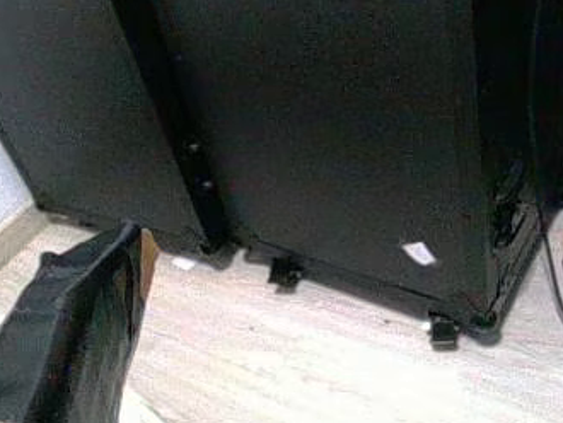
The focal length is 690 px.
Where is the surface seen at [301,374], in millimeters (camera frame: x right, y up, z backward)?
(28, -233, -1018)

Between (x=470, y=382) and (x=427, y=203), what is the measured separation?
284 millimetres

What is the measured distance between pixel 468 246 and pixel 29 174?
2.694 feet

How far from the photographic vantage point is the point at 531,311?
1017mm

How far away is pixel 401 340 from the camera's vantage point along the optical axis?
102.7 centimetres

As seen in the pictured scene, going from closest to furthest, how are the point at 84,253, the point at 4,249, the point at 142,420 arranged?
the point at 84,253
the point at 142,420
the point at 4,249

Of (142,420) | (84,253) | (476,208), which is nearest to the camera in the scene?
(84,253)

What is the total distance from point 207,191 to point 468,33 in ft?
1.766

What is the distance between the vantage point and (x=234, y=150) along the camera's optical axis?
38.29 inches

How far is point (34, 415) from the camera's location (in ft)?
0.226

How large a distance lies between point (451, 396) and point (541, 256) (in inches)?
11.22

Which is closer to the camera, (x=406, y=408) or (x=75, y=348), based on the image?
(x=75, y=348)

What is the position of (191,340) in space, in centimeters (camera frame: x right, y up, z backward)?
(-13.9, -19.8, -110.0)

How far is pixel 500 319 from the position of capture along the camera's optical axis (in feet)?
3.350

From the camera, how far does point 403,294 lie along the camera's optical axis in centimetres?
99.2

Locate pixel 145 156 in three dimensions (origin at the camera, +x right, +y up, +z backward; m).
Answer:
(-0.202, 0.084, -1.036)

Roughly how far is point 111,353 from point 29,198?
1.323 m

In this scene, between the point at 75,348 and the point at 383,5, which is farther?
the point at 383,5

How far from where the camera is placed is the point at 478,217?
31.65 inches

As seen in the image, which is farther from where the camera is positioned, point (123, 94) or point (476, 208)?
point (123, 94)

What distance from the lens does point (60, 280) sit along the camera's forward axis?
8.5 cm

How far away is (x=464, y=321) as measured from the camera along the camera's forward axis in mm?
955

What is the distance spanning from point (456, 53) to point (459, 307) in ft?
1.309
